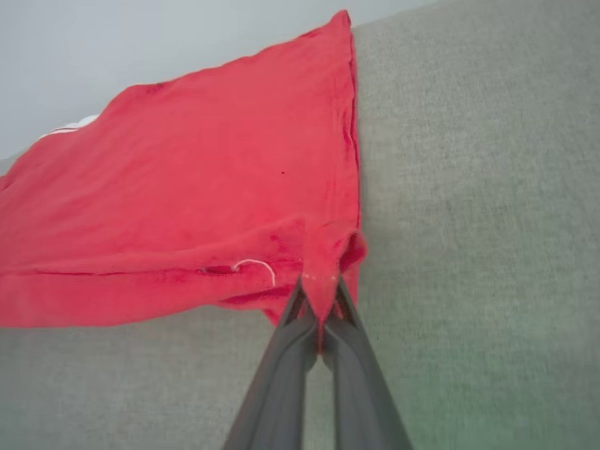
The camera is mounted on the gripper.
Query: Does the spot at pixel x=155, y=305 or the red jersey located at x=198, y=187 sit farther from the camera?
A: the spot at pixel x=155, y=305 B: the red jersey located at x=198, y=187
Result: B: the red jersey located at x=198, y=187
Query: Compute the depth of the spot at pixel x=590, y=283 in camera coordinates.
A: 20.5 cm B: 12.1 cm C: 7.1 cm D: 34.7 cm
Result: B: 12.1 cm
Query: distance camera the spot at pixel x=29, y=301
A: 22.0 cm B: 10.3 cm
Result: A: 22.0 cm
Query: At what distance from the camera does the spot at pixel x=514, y=237 appear?
A: 25.2 cm B: 45.4 cm C: 14.0 cm D: 7.8 cm
Result: C: 14.0 cm
Query: Find which of the spot at pixel x=579, y=363 and the spot at pixel x=327, y=189 lies farther from the camera.
A: the spot at pixel x=327, y=189 B: the spot at pixel x=579, y=363
Result: A: the spot at pixel x=327, y=189
Query: does the spot at pixel x=549, y=30 sit further than 8 cm away from the lens
A: No B: Yes
Result: B: Yes
Query: How far is the spot at pixel x=514, y=237 to the red jersey located at x=198, y=187?
A: 19.9 cm B: 14.1 cm
Result: A: 19.9 cm
Query: How far is the spot at pixel x=579, y=363 away from the spot at pixel x=155, y=305?
A: 10.1 cm B: 21.6 cm C: 4.8 cm
Result: B: 21.6 cm
